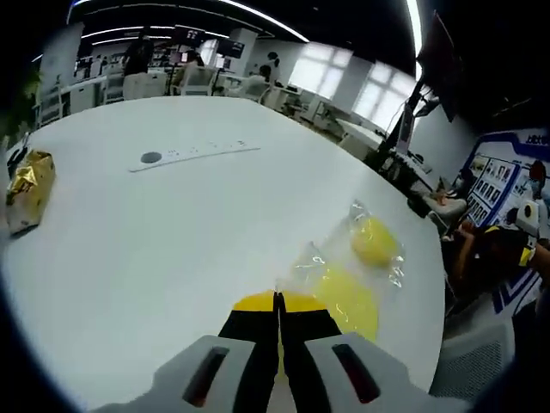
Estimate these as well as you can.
Of the point at column 174, row 309 and the point at column 216, row 231, the one in front from the camera's view is the point at column 174, row 309.
Along the camera's viewing axis, the point at column 371, row 72 is 3270 mm out.
From the viewpoint of this photo, the point at column 355, row 83 is 3633 mm away.
The camera depth at the point at column 245, row 238 is 211 mm.
A string stretched from the point at column 216, row 231 to the point at column 245, row 238 would measure 36 mm.
Seen from the camera, the point at column 276, row 265 lies at a depth of 197 mm.
